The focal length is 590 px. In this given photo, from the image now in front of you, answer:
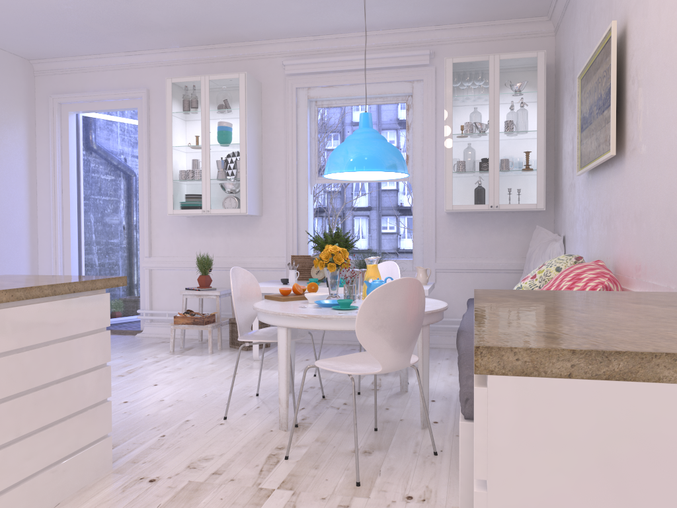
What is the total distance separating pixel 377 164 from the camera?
3.54 meters

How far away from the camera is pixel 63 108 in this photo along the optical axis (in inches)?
250

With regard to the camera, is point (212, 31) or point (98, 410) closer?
point (98, 410)

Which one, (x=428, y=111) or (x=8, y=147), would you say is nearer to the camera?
(x=428, y=111)

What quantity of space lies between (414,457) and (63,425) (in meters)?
1.51

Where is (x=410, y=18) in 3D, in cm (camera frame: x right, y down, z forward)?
(64, -206, 514)

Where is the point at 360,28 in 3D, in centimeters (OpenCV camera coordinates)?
(20, -207, 537)

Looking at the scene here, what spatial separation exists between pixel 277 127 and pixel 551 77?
8.43 ft

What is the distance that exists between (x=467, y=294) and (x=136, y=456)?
11.3ft

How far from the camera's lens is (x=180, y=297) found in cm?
604

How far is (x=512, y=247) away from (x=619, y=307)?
3.98 meters

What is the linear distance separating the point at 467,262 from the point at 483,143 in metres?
1.10

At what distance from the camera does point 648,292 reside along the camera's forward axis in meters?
1.78

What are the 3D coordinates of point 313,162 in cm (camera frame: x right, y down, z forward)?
(-25, -91, 582)

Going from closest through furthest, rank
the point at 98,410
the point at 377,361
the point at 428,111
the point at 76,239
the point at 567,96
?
the point at 98,410
the point at 377,361
the point at 567,96
the point at 428,111
the point at 76,239

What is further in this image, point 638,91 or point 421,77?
point 421,77

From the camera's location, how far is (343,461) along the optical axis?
2659 mm

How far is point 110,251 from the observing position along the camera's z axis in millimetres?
6846

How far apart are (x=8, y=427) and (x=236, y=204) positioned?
11.8 ft

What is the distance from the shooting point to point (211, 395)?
3792mm

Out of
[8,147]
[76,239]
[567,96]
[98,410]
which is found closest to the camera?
[98,410]

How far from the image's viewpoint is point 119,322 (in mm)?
6971

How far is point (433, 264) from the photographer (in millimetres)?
5440
